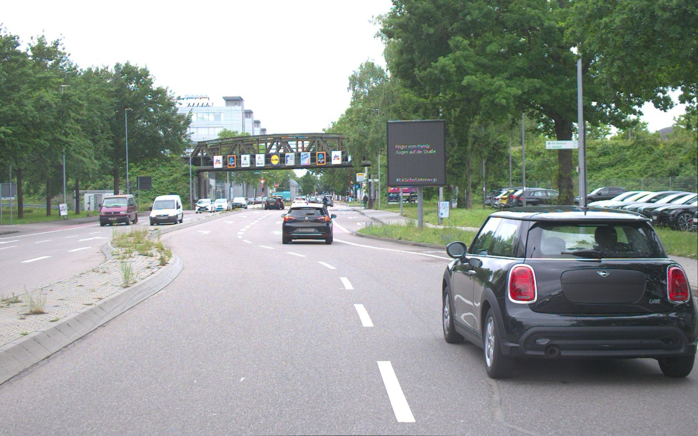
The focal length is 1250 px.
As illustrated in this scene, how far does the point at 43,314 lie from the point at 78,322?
0.74 metres

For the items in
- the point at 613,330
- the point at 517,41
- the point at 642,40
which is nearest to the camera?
the point at 613,330

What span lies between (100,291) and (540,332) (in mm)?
9241

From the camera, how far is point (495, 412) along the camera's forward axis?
345 inches

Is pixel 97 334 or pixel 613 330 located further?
pixel 97 334

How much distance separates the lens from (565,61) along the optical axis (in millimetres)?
47598

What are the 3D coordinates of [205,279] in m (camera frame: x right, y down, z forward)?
(-2.51, 1.17, 22.14)

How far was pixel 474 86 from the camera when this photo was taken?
165 ft

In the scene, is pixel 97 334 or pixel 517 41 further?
pixel 517 41

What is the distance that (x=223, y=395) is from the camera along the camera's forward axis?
9.36m

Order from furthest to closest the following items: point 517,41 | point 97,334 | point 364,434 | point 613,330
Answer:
point 517,41 → point 97,334 → point 613,330 → point 364,434

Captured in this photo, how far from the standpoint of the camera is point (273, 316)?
1547cm

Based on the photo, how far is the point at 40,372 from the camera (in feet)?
34.3

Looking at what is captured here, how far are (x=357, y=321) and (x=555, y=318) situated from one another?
5908mm

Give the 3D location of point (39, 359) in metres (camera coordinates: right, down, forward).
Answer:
(-2.70, 1.28, 10.94)

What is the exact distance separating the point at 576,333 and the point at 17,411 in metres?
4.04

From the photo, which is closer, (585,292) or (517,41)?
(585,292)

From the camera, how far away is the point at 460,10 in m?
45.1

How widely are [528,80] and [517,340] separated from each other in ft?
113

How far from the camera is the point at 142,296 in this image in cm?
1725

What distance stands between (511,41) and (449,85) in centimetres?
269

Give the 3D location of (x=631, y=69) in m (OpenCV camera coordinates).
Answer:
(5.98, -3.00, 26.14)

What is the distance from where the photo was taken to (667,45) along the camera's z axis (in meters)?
28.5
